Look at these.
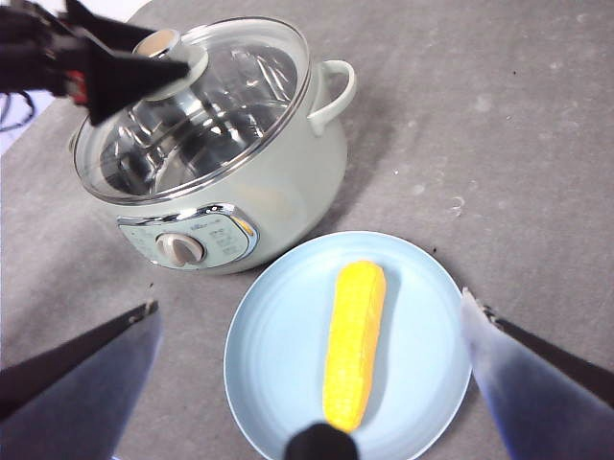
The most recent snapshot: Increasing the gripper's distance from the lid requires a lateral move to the right.
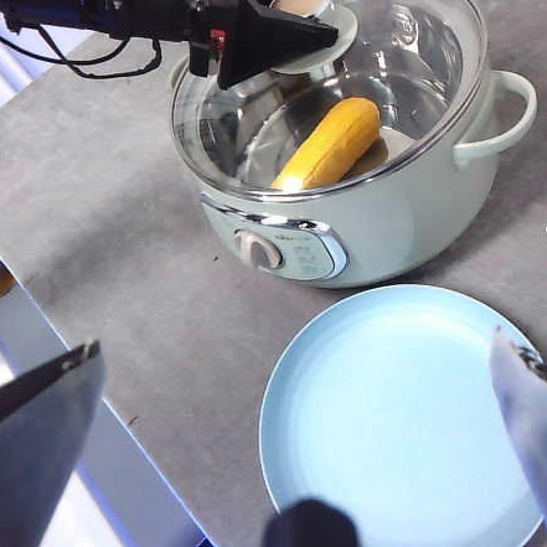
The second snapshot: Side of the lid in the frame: right.
